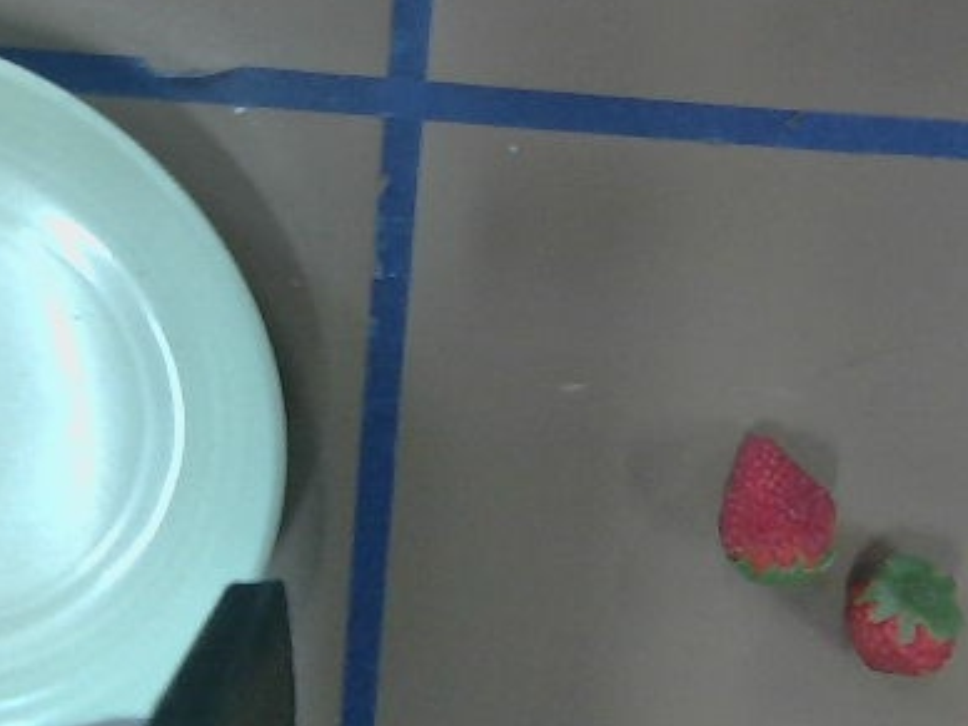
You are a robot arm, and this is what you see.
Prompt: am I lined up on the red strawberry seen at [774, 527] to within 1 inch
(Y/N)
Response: N.

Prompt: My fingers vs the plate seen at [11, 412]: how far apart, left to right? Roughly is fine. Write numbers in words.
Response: Left: six inches.

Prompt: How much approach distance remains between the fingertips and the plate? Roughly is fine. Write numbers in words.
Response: Five inches.

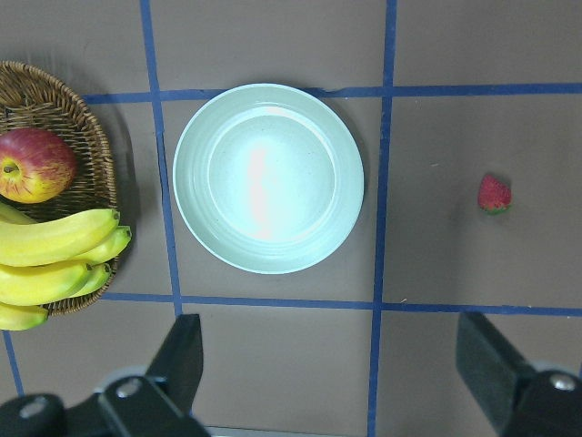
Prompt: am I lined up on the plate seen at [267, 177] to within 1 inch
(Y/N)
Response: N.

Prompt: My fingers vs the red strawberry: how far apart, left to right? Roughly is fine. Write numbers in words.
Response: Right: seven inches.

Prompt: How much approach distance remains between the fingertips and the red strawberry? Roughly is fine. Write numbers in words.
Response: Ten inches.

